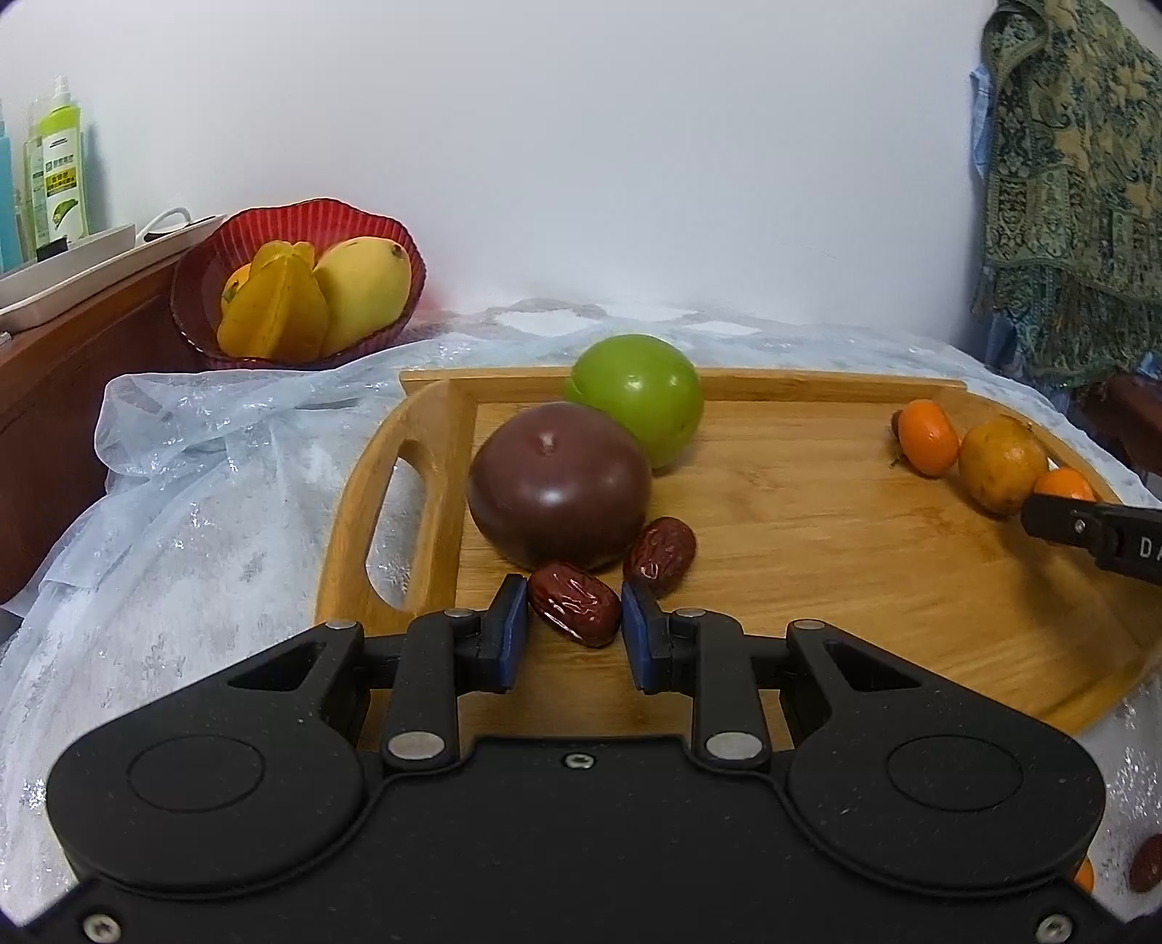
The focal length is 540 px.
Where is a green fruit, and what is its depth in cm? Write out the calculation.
Position in the image: (635, 378)
Endpoints: (590, 348), (695, 431)
Apparent size = sqrt((695 - 590)^2 + (431 - 348)^2) = 134 px
Actual size: about 5.7 cm
Depth = focal length * actual size / apparent size = 540 * 5.7 / 134 = 23.0 cm
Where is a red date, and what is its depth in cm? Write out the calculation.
Position in the image: (566, 597)
Endpoints: (558, 629), (590, 576)
Apparent size = sqrt((590 - 558)^2 + (629 - 576)^2) = 62 px
Actual size: about 1.9 cm
Depth = focal length * actual size / apparent size = 540 * 1.9 / 62 = 16.5 cm
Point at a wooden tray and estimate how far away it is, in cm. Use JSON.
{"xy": [792, 496], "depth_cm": 23.3}
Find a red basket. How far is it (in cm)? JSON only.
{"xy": [324, 221], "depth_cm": 43.5}
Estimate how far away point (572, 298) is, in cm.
57.7
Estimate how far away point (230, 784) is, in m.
0.045
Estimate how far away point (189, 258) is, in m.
0.351
